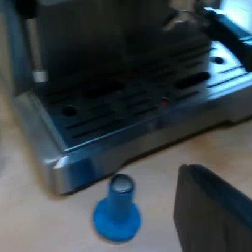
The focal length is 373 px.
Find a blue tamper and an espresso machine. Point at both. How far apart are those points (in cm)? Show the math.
Blue tamper: at (117, 212), depth: about 36.7 cm
Espresso machine: at (117, 48), depth: about 49.8 cm
Difference in the image plane: about 18.4 cm
Depth difference = 49.8 - 36.7 = 13.1 cm
Total distance = sqrt(difference in the image plane^2 + depth difference^2) = sqrt(18.4^2 + 13.1^2) = 22.6 cm
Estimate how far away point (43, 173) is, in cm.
41.7
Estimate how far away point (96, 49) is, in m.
0.483
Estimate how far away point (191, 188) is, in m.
0.105
